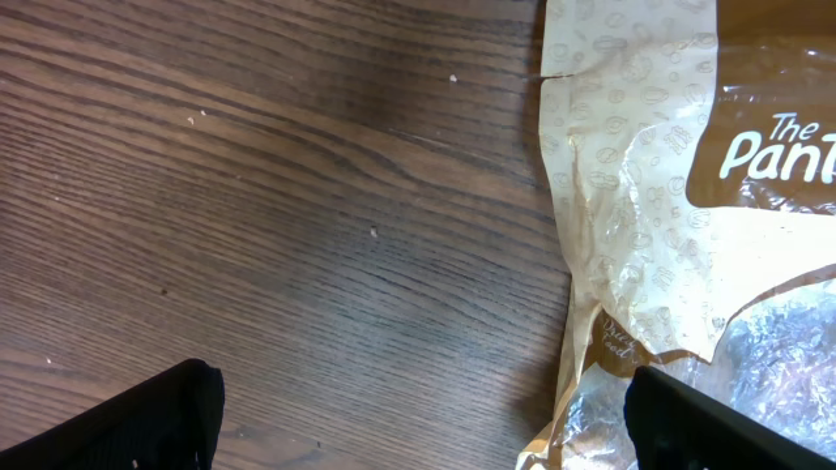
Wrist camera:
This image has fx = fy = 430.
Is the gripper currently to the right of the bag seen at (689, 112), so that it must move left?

Nope.

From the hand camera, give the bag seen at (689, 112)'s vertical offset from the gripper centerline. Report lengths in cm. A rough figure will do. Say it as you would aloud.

Five centimetres up.

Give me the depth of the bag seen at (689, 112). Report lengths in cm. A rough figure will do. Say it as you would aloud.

Eleven centimetres.

